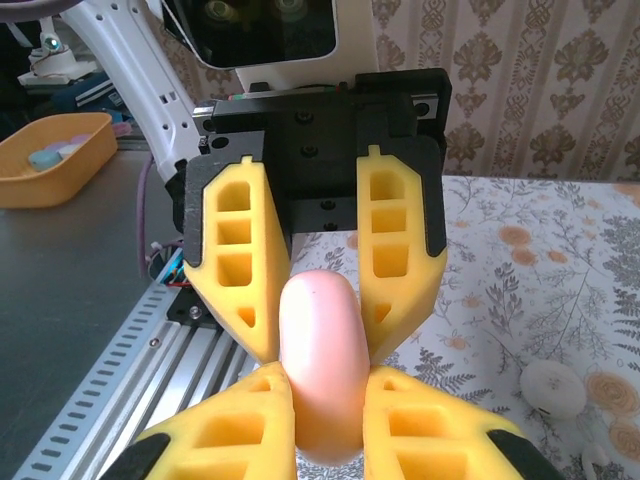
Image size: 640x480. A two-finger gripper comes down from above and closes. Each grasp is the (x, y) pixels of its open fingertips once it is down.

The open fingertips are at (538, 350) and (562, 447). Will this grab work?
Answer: Yes

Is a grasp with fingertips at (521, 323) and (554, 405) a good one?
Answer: No

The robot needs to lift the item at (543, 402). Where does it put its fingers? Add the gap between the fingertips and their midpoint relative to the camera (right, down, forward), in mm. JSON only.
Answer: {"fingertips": [[509, 369], [594, 422]], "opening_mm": 71, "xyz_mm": [194, 133, 332]}

